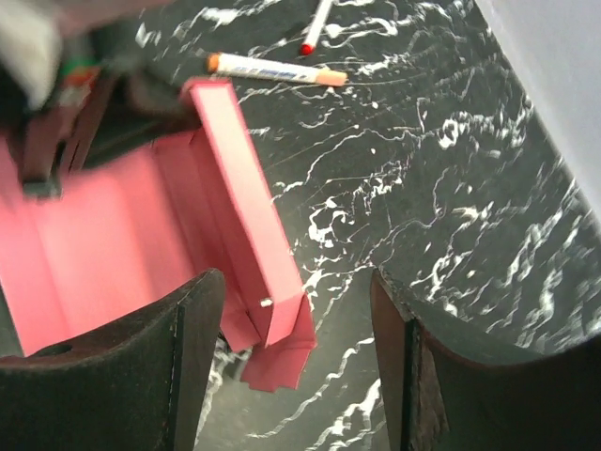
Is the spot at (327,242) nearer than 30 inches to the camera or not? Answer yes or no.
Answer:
yes
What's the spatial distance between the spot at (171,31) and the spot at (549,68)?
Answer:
18.2 inches
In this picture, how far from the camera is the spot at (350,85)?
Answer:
14.8 inches
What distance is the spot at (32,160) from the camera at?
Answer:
6.6 inches
